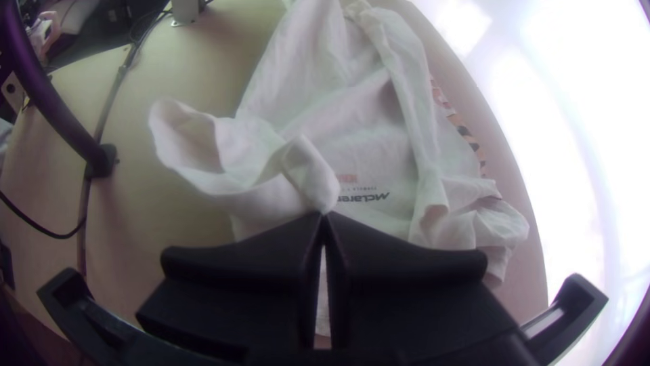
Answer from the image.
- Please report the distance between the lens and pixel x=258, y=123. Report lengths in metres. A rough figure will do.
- Pixel x=258, y=123 sits about 0.25 m away.
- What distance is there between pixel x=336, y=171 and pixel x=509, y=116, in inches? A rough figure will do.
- I get 26 in.
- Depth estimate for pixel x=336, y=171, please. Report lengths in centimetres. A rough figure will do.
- About 25 cm from the camera.
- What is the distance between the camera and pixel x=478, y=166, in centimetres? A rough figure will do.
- Roughly 29 cm from the viewpoint.
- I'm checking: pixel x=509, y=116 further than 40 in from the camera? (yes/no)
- No.
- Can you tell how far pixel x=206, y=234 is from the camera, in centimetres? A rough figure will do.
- Depth: 20 cm.
